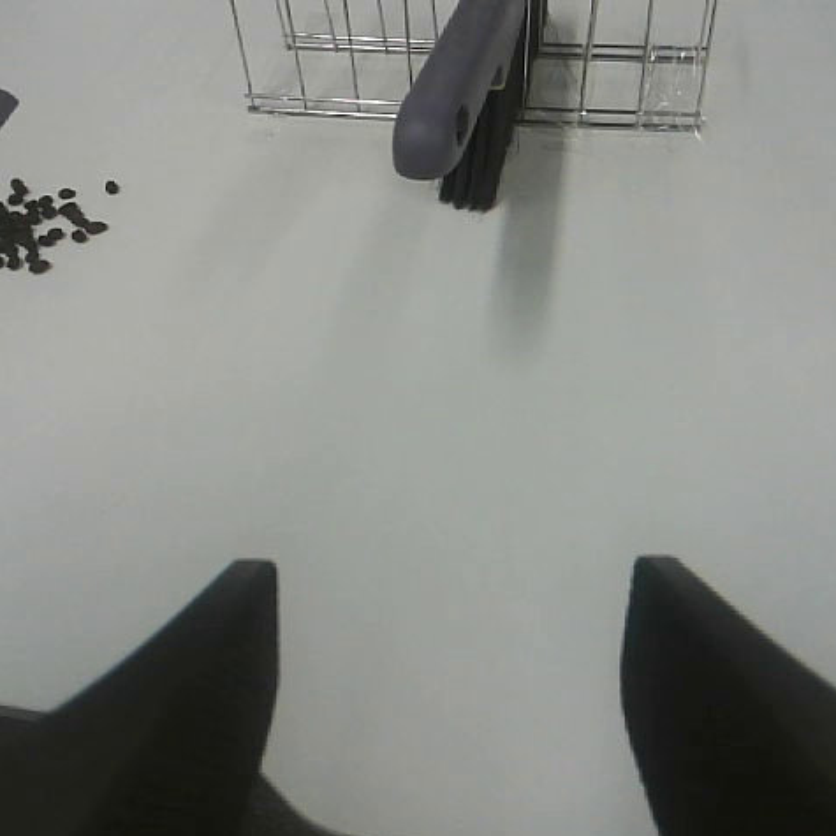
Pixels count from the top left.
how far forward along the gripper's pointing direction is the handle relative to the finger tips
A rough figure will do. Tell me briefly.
0.31 m ahead.
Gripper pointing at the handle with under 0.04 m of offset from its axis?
no
